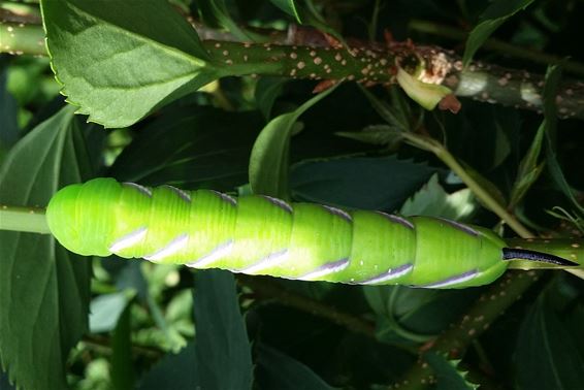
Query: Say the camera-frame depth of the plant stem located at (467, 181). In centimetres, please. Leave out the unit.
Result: 18.9
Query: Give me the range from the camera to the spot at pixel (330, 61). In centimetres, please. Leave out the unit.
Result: 18.0
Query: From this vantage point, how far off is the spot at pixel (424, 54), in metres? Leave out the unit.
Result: 0.187
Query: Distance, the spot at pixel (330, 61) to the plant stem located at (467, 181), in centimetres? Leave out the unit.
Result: 3.1
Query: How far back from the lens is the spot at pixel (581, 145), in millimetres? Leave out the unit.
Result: 241
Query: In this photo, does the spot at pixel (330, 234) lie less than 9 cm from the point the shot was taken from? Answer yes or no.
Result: No
